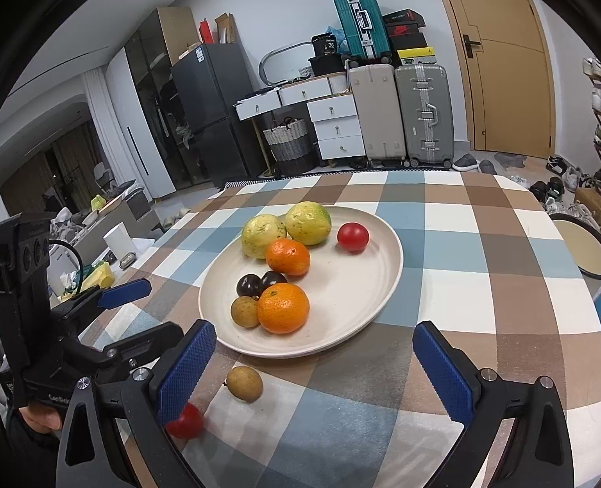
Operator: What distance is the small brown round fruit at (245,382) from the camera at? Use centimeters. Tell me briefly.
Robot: Somewhere near 13.6 cm.
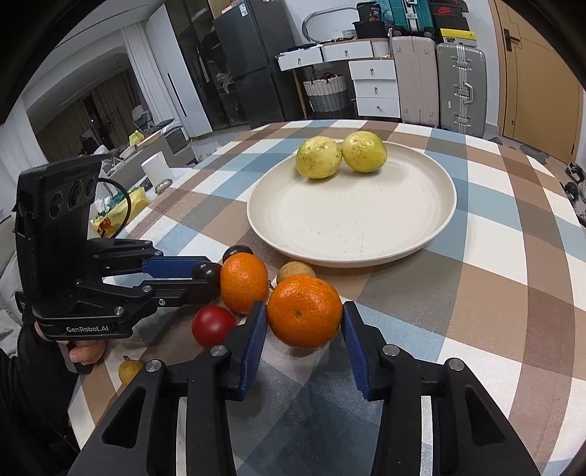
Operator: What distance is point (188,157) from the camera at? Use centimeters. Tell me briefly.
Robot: Somewhere near 153.4 cm.
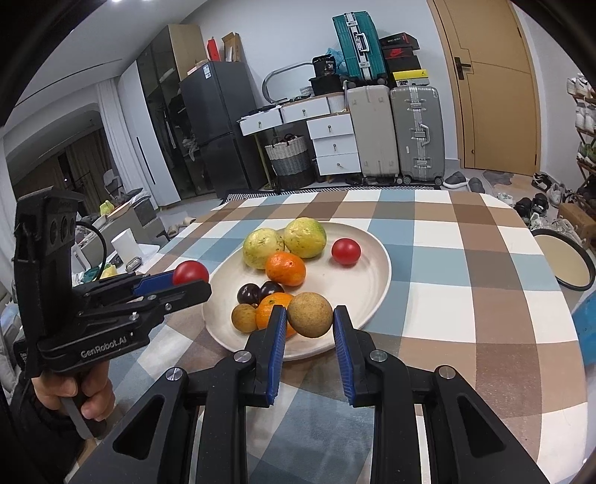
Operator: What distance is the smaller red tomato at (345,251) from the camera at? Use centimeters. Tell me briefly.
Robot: Somewhere near 23.7 cm.
